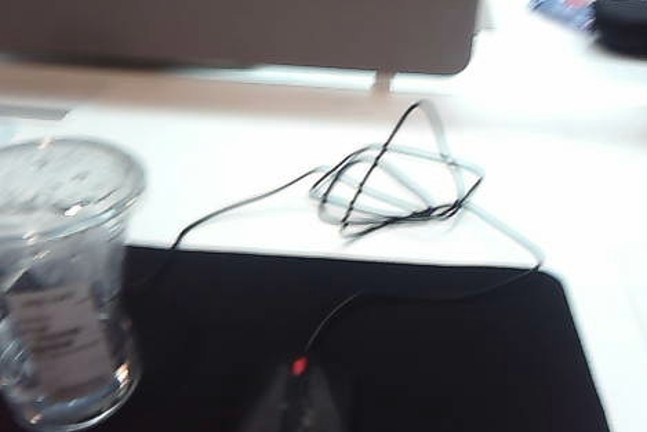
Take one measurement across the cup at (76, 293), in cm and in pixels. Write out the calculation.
Real span: about 13.8 cm
Edge pixels: (6, 148), (127, 396)
Apparent span = sqrt((127 - 6)^2 + (396 - 148)^2) = 276 px
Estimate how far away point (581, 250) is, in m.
0.463
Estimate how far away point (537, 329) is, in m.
0.382
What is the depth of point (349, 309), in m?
0.392
